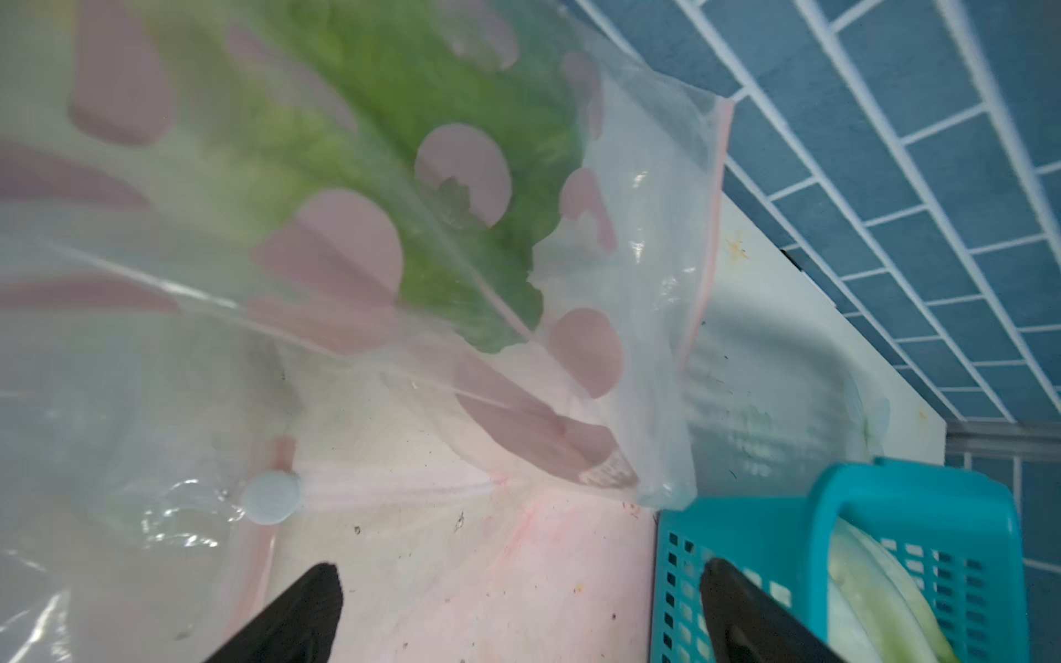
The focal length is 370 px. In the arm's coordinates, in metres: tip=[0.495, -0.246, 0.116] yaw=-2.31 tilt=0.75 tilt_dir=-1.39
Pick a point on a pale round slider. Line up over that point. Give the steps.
Pale round slider: at (271, 496)
Going straight down, the gripper lands at: (425, 490)
Error right in the image: about -0.060 m
Error up in the image: about 0.005 m
Image right, in the arm's axes = (cos(yaw), sin(yaw)) = (cos(-2.31), sin(-2.31)) = (-0.674, -0.739)
Image up, in the arm's axes = (-sin(yaw), cos(yaw)) = (0.739, -0.674)
Move = error right * image right + error up * image up = -0.060 * (-0.674, -0.739) + 0.005 * (0.739, -0.674) = (0.044, 0.041) m
New position = tip + move = (0.495, -0.246) + (0.044, 0.041) = (0.539, -0.205) m
Length of the move = sqrt(0.044^2 + 0.041^2) = 0.060 m
Lined up before the move (within 0.02 m)? 0.060 >= 0.02, so no
